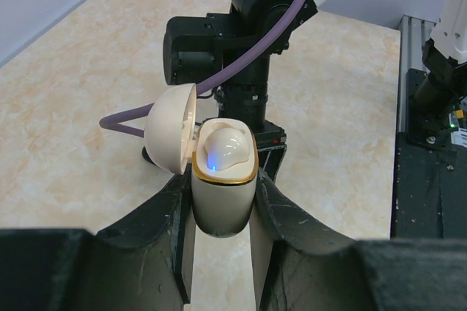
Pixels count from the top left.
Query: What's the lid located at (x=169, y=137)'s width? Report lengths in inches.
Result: 0.7in.
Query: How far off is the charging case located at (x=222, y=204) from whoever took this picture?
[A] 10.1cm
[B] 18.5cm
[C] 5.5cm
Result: A
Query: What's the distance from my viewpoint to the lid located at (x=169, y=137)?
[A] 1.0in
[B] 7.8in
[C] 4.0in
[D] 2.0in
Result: C
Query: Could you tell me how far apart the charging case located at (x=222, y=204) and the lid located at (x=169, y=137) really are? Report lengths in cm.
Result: 2.7cm.
